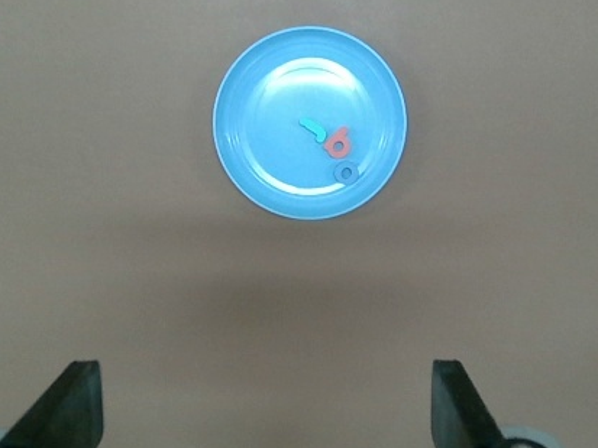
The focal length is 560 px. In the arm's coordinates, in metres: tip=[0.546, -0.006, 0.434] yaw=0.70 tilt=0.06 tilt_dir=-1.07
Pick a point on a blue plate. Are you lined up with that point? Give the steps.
Blue plate: pixel (310, 107)
Going straight down, the gripper lands at: (299, 159)
Offset right in the picture ≈ 0.012 m
Offset up in the picture ≈ 0.054 m
Picture right, in the arm's axes = (cos(yaw), sin(yaw)) = (cos(0.70), sin(0.70)) = (0.765, 0.644)
Picture up, in the arm's axes = (-sin(yaw), cos(yaw)) = (-0.644, 0.765)
Move = offset right * picture right + offset up * picture up = 0.012 * (0.765, 0.644) + 0.054 * (-0.644, 0.765) = (-0.026, 0.049) m
New position = tip + move = (0.546, -0.006) + (-0.026, 0.049) = (0.520, 0.043) m
Distance to move = sqrt((-0.026)^2 + 0.049^2) = 0.055 m
Lined up (within 0.02 m)? 0.055 >= 0.02, so no
